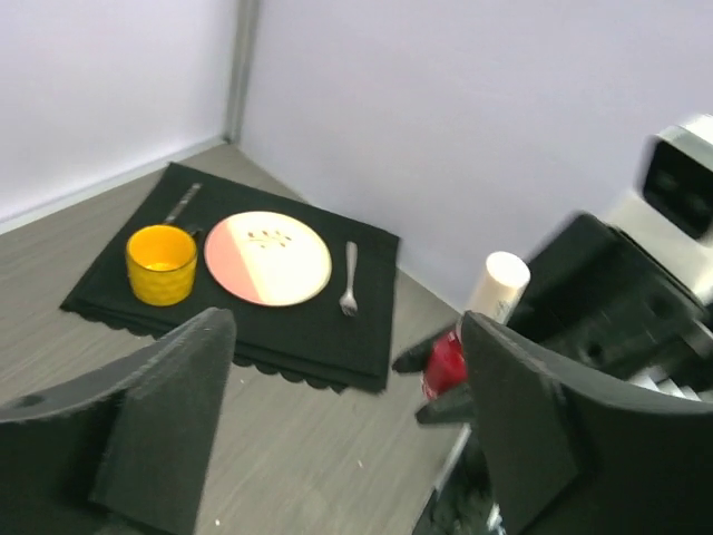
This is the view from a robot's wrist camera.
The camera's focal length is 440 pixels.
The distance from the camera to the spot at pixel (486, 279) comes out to 157 mm.
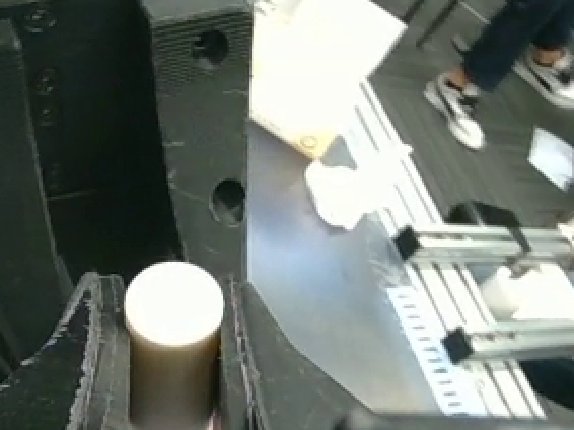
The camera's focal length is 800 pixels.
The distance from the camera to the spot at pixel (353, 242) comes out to 786 mm.
